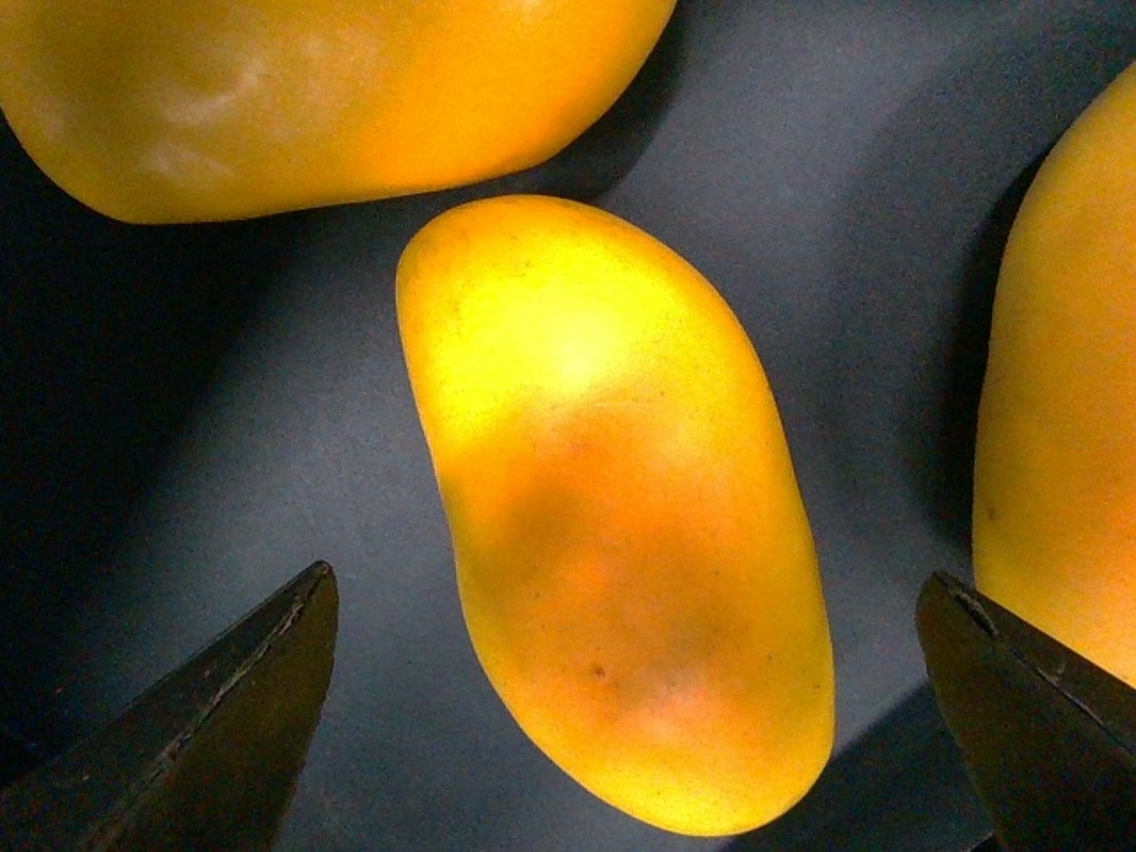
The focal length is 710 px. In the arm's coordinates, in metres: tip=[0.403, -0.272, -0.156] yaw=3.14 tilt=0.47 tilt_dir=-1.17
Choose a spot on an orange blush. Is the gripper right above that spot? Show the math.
Orange blush: at (613, 506)
Where the gripper would land: (627, 584)
Error right in the picture: about -0.002 m
Error up in the picture: about 0.012 m
Picture right, in the arm's axes = (cos(yaw), sin(yaw)) = (cos(3.14), sin(3.14)) = (-1.000, 0.002)
Picture up, in the arm's axes = (-sin(yaw), cos(yaw)) = (-0.002, -1.000)
Move = error right * picture right + error up * picture up = -0.002 * (-1.000, 0.002) + 0.012 * (-0.002, -1.000) = (0.002, -0.012) m
Target = tip + move = (0.403, -0.272) + (0.002, -0.012) = (0.405, -0.284) m
Distance to move = sqrt(0.002^2 + (-0.012)^2) = 0.012 m
Lined up (within 0.02 m)? 0.012 < 0.02, so yes
